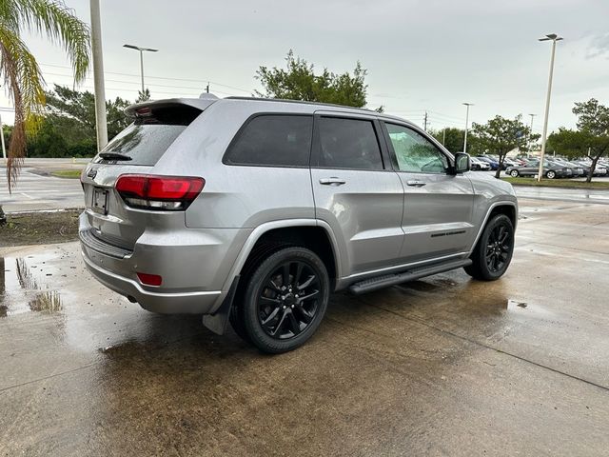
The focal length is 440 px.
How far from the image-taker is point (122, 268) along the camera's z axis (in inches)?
119

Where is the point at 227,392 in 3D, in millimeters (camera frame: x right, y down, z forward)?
(-496, 1063, 2879)

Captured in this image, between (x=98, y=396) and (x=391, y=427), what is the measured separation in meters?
1.81

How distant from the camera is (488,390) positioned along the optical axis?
2.92 m

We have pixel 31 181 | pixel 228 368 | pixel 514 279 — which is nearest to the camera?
pixel 228 368

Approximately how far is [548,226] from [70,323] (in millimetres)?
9666

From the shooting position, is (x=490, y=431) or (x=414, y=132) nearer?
(x=490, y=431)

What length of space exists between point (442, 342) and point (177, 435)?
2206mm

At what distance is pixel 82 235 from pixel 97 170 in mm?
618

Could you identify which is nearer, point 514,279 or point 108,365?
point 108,365

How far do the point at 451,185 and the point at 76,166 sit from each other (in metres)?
39.1

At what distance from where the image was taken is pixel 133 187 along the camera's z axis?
9.25ft

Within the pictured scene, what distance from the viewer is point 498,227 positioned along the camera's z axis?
5.37 m

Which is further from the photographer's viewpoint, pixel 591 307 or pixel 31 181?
pixel 31 181

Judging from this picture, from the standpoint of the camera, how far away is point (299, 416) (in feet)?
8.64

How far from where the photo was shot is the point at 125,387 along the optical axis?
115 inches

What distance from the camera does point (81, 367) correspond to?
3.17m

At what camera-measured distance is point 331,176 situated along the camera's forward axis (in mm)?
3508

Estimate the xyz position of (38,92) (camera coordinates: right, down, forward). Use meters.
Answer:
(-4.32, -2.20, 7.22)

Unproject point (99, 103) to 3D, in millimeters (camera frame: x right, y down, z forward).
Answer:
(-4218, -2574, 9141)

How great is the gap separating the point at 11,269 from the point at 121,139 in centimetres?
320

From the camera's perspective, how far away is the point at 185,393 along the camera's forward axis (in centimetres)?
286

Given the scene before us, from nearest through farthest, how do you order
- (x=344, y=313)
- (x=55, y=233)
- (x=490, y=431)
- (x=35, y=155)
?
(x=490, y=431) → (x=344, y=313) → (x=55, y=233) → (x=35, y=155)
